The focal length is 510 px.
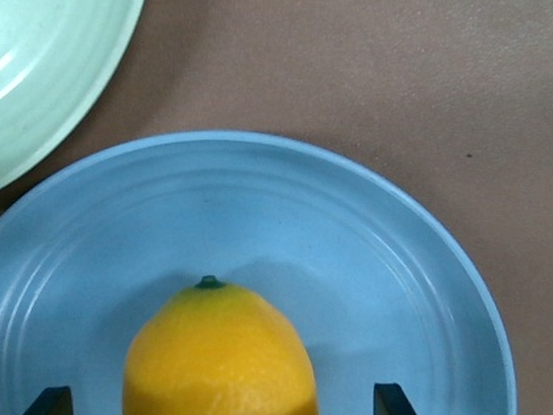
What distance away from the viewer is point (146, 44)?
0.17 m

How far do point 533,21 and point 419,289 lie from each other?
0.10 metres

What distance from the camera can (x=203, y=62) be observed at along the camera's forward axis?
0.17 m

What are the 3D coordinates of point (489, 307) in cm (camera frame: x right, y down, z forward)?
(6.9, 3.2, 16.7)

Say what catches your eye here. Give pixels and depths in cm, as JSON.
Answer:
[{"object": "yellow-orange lemon", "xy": [221, 397], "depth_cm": 13.7}, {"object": "blue plate", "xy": [399, 286], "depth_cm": 17.2}]

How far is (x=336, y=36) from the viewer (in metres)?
0.17

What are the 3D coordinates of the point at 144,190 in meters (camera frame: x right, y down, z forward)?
(-0.044, -0.006, 0.166)

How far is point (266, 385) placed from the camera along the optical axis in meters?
0.14

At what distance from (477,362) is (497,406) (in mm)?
16

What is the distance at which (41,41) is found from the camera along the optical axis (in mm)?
160

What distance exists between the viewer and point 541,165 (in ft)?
0.59

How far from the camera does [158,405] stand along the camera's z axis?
5.46 inches

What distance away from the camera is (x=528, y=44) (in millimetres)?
173

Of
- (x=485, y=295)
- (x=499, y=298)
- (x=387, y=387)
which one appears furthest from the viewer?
(x=499, y=298)

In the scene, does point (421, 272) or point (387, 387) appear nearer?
point (387, 387)

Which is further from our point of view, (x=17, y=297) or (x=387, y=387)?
(x=17, y=297)

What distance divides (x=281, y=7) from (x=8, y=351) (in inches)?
5.87

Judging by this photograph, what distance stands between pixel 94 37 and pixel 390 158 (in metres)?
0.10
